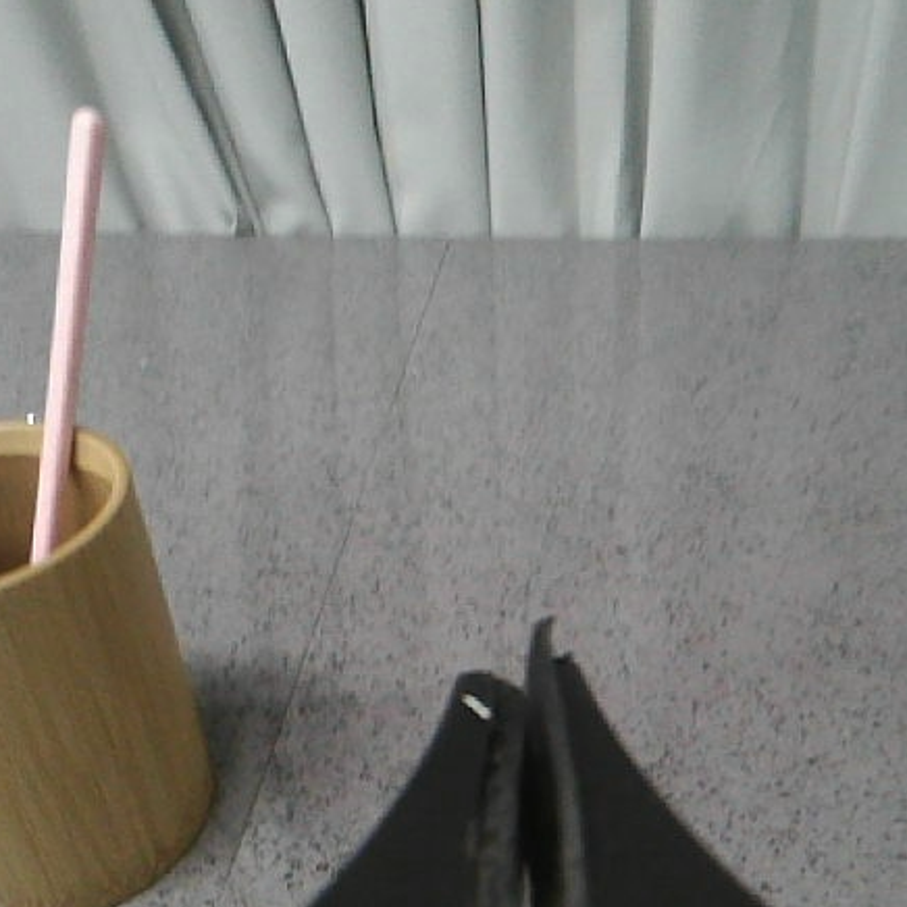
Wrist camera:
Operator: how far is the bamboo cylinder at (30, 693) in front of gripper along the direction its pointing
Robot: Still 12.4 cm.
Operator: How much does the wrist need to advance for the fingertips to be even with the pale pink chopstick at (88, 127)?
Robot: Close to 19.1 cm.
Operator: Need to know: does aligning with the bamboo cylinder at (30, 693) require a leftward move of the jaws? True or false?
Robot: true
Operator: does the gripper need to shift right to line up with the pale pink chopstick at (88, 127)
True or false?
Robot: false
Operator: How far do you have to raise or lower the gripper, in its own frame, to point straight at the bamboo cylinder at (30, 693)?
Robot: Go 7.3 cm down.
